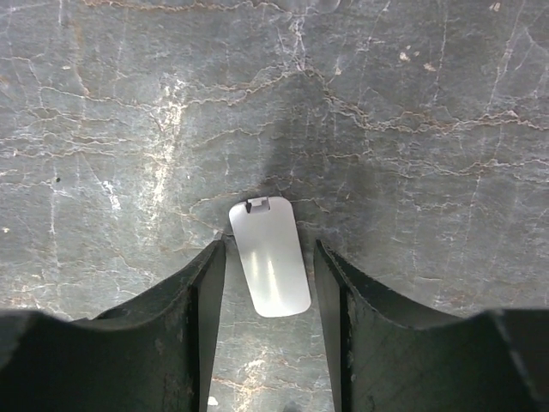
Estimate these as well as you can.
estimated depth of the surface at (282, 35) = 12.6 centimetres
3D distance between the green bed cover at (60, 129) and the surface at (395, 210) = Not in view
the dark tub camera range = Dark tub not found
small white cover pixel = (271, 270)
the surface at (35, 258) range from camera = 16.1 centimetres
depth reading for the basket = Not in this picture
